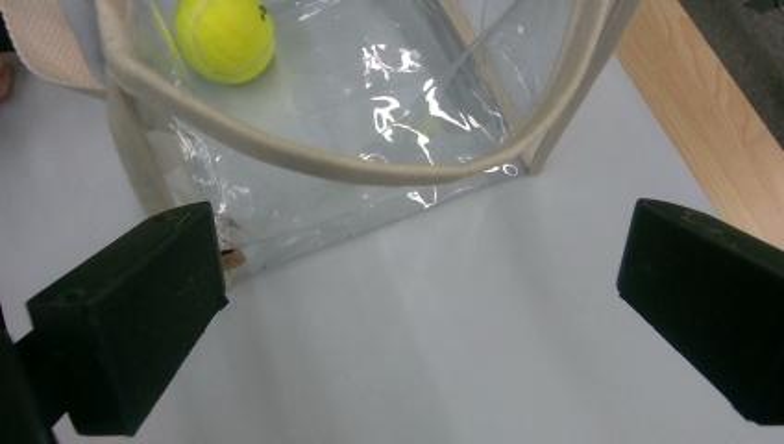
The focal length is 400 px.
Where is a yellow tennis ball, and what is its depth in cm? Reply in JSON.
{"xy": [224, 28], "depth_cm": 26.0}
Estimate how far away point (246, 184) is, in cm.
29.7
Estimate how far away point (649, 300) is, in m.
0.082
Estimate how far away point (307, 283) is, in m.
0.283
